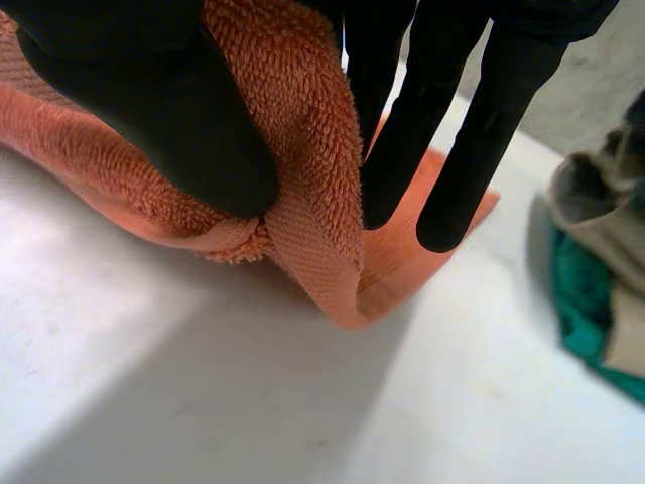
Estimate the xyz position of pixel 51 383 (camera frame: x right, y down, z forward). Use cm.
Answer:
(-8.0, 4.3, 11.8)

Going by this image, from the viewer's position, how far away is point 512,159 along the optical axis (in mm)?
451

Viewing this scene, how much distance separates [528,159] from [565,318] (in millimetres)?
301

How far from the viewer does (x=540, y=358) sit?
0.697 feet

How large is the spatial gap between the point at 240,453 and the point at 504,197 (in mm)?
316

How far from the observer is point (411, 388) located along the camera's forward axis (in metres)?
0.167

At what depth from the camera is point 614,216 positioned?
0.195m

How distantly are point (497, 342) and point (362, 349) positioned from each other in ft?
0.277

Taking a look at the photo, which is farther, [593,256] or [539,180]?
[539,180]

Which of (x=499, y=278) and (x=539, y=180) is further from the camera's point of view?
(x=539, y=180)

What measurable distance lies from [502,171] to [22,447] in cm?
42.0

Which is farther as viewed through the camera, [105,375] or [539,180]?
[539,180]

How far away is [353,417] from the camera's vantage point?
5.80 inches

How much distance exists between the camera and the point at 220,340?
14.9 centimetres

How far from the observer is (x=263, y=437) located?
0.428ft

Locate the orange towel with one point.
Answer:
(303, 171)

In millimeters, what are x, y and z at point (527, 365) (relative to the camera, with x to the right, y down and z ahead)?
(108, 66, 204)

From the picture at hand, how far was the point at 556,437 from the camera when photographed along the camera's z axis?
0.178m
